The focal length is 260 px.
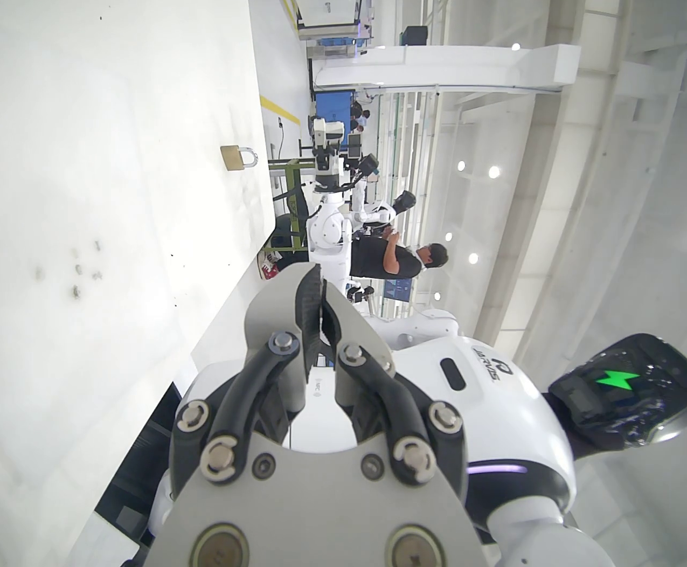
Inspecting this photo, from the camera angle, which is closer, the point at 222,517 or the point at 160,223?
the point at 222,517

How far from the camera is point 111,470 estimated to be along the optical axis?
207mm

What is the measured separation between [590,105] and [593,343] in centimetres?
306.7

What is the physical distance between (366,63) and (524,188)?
10.241ft

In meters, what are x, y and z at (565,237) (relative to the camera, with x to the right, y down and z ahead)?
(3.209, -0.657, 3.782)

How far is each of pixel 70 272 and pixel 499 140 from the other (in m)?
5.60

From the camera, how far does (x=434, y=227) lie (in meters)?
5.88

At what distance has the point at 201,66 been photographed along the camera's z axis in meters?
0.37

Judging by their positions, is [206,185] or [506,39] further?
[506,39]

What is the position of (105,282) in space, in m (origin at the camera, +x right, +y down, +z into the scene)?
(-0.217, -0.001, 0.213)

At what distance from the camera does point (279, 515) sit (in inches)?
1.99

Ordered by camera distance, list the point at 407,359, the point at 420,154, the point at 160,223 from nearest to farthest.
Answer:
the point at 160,223, the point at 407,359, the point at 420,154

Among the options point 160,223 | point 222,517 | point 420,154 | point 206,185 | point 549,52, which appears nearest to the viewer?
point 222,517

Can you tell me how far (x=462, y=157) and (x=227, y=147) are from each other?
5.76 m

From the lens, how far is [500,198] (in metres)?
4.47

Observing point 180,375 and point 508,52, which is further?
point 508,52

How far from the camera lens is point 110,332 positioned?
216 mm

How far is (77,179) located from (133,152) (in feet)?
0.27

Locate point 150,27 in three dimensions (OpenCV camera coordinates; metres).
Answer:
(-0.222, -0.298, 0.255)

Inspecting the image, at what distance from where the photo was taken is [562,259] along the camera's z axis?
12.584 feet

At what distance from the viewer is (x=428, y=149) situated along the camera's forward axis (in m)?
5.30

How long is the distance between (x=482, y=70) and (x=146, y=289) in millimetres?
4944

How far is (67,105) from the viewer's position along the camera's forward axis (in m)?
0.17
